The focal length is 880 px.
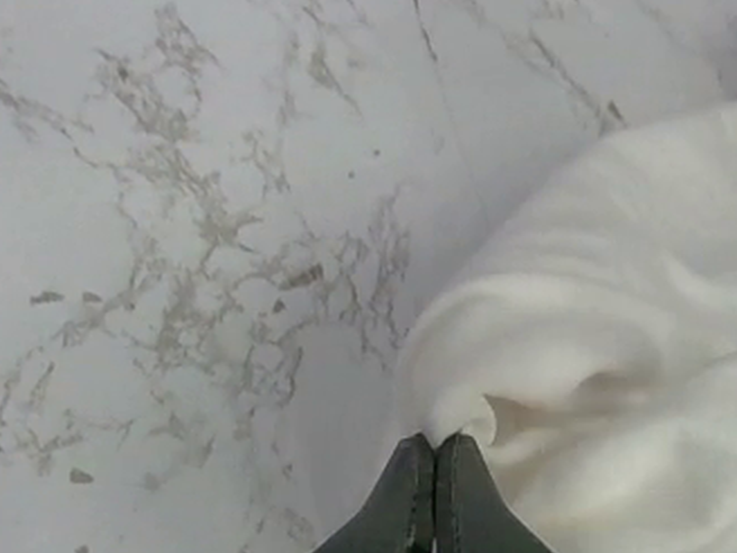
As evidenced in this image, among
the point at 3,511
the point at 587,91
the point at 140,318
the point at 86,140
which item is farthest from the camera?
the point at 587,91

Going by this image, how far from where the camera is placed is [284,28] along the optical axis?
543 millimetres

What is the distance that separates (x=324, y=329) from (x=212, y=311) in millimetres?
58

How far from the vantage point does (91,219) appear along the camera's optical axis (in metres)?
0.466

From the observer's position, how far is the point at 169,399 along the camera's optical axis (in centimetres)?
43.3

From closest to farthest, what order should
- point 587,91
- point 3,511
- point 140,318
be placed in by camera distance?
point 3,511, point 140,318, point 587,91

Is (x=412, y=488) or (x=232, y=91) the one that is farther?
(x=232, y=91)

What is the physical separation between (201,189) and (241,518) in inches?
6.97

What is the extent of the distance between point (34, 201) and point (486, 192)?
0.802 ft

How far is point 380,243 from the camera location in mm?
492

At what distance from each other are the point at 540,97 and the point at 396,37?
0.097 meters

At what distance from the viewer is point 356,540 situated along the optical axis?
9.7cm

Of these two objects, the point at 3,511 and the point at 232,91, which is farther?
the point at 232,91

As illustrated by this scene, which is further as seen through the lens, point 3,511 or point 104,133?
point 104,133

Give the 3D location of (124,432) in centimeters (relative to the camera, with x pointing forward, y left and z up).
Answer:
(42.2, 11.5, -7.4)

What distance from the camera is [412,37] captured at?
560 millimetres

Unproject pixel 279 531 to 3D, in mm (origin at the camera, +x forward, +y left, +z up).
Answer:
(415, 42, -121)

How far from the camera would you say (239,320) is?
0.457m

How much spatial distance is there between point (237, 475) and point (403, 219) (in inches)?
6.73

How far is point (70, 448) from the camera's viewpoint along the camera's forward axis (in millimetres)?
415

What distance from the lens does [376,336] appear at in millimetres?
467

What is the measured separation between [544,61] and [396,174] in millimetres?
139

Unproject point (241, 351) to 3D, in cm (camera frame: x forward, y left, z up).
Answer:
(45.0, 6.3, -3.9)
